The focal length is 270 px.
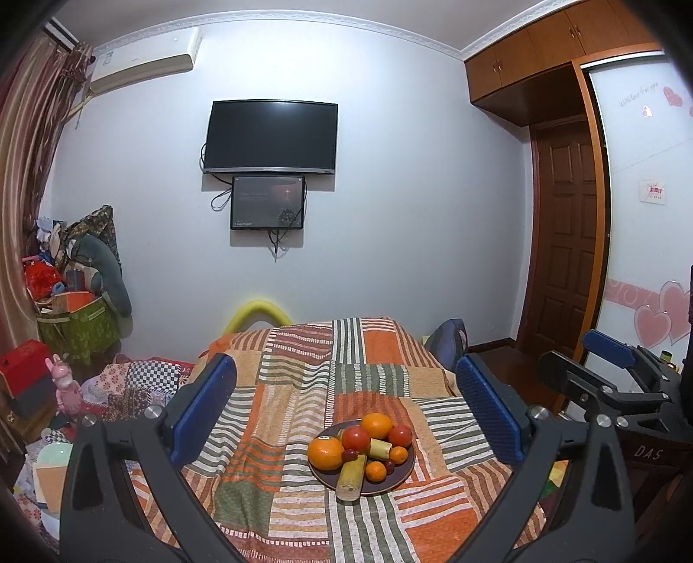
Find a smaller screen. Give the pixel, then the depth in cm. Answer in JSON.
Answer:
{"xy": [267, 202], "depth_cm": 129.9}

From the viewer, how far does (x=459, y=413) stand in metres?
0.521

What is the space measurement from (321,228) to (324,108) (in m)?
0.701

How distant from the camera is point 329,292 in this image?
1.575 meters

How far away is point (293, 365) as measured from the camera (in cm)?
67.4

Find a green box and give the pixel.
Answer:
[78, 331]

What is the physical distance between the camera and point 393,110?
145.1 centimetres

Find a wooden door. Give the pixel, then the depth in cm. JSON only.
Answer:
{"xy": [563, 238], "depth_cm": 154.3}

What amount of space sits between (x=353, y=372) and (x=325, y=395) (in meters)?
0.126

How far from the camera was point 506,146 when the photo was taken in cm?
173.8

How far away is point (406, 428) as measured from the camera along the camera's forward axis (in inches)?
16.77

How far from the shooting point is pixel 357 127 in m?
1.421

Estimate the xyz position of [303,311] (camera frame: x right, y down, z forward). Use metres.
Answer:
(-0.259, 0.188, 1.551)

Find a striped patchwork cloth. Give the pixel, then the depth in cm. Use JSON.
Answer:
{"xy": [303, 390], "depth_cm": 61.4}

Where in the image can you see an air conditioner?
(143,59)

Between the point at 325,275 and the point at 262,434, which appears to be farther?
the point at 325,275

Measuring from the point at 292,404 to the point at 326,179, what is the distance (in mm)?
1225

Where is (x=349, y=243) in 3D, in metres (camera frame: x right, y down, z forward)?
(0.008, -0.208, 1.548)

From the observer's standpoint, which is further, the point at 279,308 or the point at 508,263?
the point at 508,263

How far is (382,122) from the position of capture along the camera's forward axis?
145.2 cm

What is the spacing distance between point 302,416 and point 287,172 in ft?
3.972

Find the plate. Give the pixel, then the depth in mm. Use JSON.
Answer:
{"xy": [400, 478], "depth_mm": 342}
